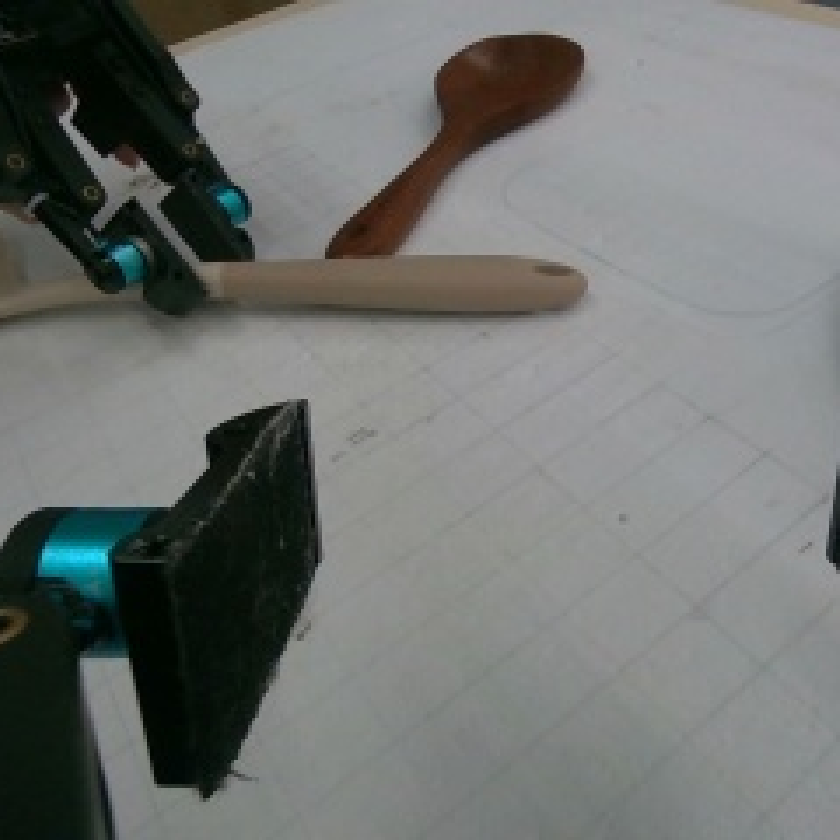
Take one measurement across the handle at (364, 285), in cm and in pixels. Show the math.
Real span: about 13.7 cm
Opposite edges: (208, 285), (586, 285)
Span in pixels = 586 - 208 = 378 px
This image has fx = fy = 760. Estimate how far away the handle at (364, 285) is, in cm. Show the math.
Distance from the camera = focal length * real span / span in pixels = 760 * 13.7 / 378 = 27.5 cm
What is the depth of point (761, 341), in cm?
23.7
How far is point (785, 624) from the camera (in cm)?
17.1
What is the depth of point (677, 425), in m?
0.217
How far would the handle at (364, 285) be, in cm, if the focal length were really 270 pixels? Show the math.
Distance from the camera = focal length * real span / span in pixels = 270 * 13.7 / 378 = 9.8 cm
